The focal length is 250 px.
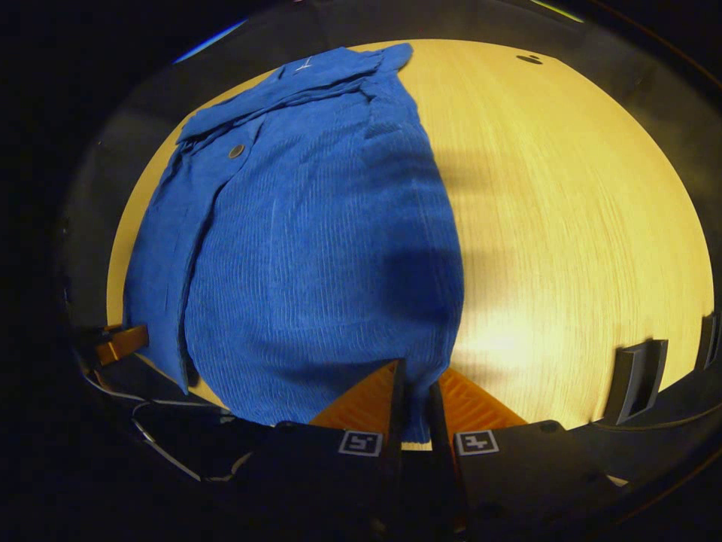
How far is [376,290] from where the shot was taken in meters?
0.138

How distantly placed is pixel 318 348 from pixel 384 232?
3.49 inches

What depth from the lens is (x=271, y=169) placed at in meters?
0.185

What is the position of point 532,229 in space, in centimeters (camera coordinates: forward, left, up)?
(12.3, -10.8, 3.1)

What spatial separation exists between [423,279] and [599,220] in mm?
147

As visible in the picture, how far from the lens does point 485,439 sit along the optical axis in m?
0.054

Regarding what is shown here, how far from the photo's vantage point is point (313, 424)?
0.078 m

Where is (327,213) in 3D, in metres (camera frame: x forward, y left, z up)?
(0.159, 0.024, 0.044)

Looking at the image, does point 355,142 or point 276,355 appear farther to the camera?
point 355,142

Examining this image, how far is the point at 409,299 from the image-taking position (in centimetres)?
13.1

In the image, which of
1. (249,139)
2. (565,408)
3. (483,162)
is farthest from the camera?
(249,139)

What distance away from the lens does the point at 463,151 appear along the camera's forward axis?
15.2 cm

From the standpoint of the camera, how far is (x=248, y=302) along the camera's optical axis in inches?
6.16

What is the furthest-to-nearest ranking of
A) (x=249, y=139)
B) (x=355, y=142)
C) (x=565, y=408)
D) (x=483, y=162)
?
1. (x=249, y=139)
2. (x=355, y=142)
3. (x=483, y=162)
4. (x=565, y=408)

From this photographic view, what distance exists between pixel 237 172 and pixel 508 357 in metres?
0.278

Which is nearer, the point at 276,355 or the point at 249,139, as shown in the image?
the point at 276,355

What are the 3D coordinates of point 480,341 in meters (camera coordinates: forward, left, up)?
(0.120, -0.067, -0.046)

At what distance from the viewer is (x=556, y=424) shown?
4.7 centimetres

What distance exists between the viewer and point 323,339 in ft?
0.456

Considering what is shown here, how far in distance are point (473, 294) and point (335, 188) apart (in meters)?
0.123

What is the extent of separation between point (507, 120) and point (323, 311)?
24.1cm

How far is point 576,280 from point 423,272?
0.103 meters
